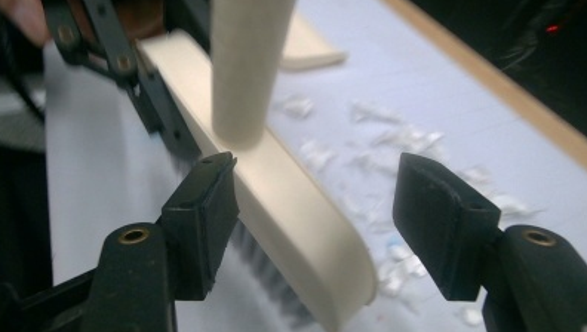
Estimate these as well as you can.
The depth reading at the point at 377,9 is 528 millimeters.
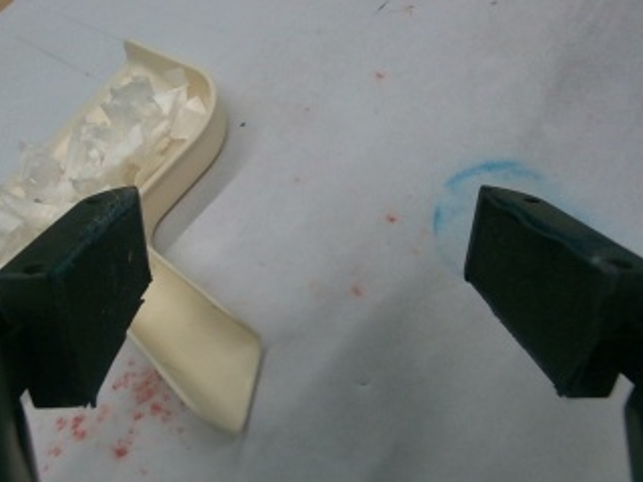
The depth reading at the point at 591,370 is 77 millimeters.
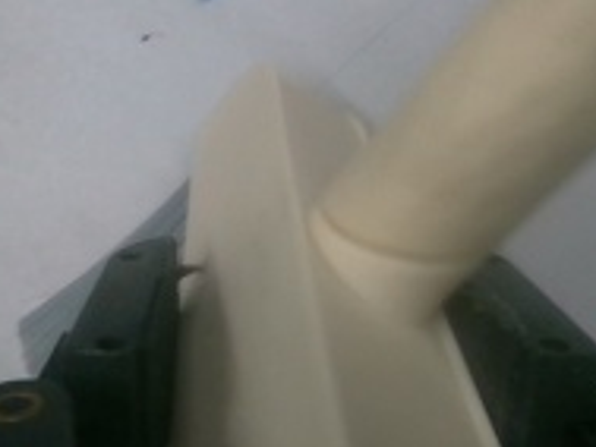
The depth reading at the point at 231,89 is 175 millimeters.
